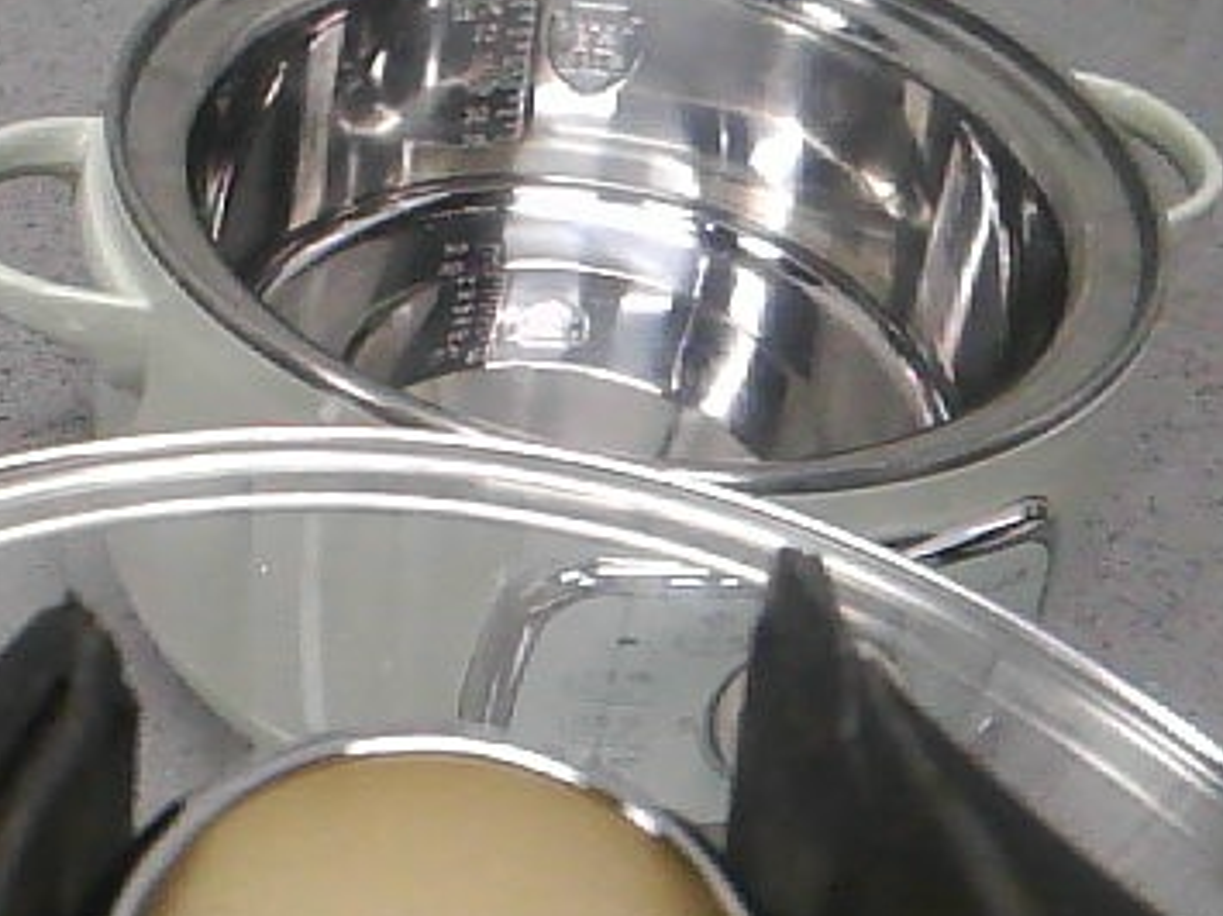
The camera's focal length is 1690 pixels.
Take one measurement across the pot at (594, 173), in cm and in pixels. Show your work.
Actual span ≈ 22.1 cm
Opposite edges: (112, 107), (1152, 317)
Span in the image = √((1152 - 112)² + (317 - 107)²) = 1061 px
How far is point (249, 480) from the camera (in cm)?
19.8
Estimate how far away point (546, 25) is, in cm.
46.7
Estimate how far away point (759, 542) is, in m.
0.20
